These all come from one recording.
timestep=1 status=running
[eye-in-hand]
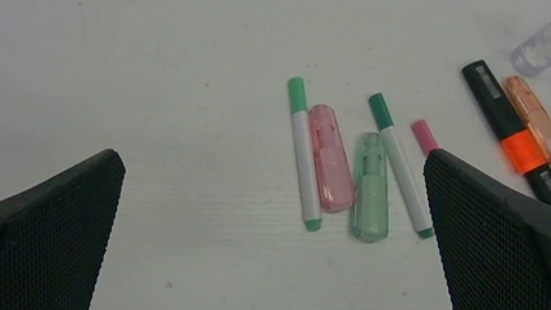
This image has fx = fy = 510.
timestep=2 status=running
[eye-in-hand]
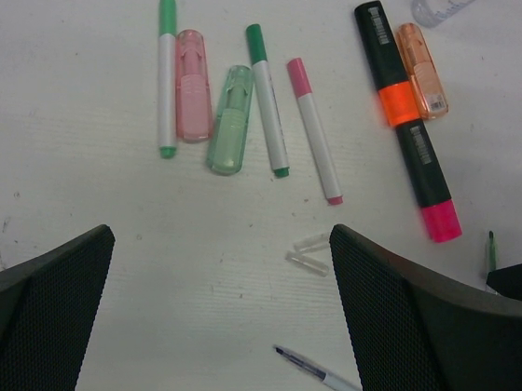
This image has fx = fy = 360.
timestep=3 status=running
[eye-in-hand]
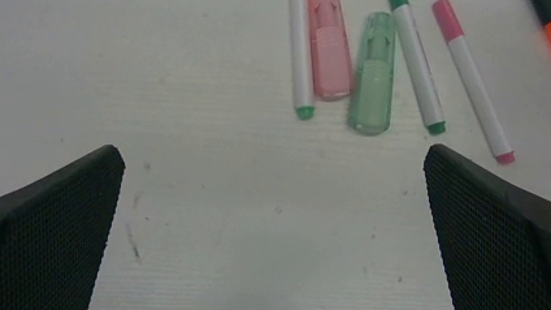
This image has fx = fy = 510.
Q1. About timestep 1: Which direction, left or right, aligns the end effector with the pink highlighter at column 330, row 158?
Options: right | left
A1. right

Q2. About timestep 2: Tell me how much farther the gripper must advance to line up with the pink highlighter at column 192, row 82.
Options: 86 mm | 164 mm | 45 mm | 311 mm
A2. 164 mm

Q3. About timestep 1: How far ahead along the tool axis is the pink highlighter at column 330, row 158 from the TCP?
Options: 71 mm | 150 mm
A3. 150 mm

